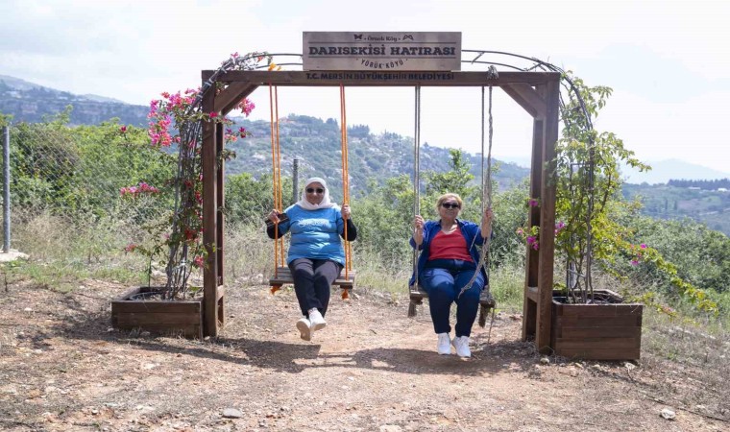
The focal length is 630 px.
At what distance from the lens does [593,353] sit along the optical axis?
4980 mm

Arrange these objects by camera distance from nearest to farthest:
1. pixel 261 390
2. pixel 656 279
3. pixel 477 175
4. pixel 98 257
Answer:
1. pixel 261 390
2. pixel 98 257
3. pixel 656 279
4. pixel 477 175

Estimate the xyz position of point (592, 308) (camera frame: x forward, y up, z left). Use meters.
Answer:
(4.98, -0.73, -1.79)

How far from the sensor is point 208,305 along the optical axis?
210 inches

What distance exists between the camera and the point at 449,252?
5414 mm

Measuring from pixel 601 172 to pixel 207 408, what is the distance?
3411 millimetres

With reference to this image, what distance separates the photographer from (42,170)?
1048 centimetres

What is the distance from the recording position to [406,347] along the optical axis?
5621mm

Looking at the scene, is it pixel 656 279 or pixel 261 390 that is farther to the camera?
pixel 656 279

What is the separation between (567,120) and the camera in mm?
5148

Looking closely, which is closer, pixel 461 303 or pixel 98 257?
pixel 461 303

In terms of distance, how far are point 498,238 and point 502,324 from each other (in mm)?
5152

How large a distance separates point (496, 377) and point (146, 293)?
3127mm

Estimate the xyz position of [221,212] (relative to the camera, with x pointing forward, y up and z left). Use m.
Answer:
(5.48, 0.03, 1.25)

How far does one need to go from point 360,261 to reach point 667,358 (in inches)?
195

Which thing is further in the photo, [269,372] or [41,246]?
[41,246]

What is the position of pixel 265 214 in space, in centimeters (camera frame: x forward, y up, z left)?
(1130, 3, 178)

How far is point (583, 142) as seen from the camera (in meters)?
4.94

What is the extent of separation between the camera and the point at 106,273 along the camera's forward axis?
728 centimetres

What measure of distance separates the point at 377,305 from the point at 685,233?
854 cm

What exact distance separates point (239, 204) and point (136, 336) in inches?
273

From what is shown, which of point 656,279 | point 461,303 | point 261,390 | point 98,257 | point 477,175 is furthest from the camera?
point 477,175

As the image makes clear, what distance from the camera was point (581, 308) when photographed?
16.4 feet
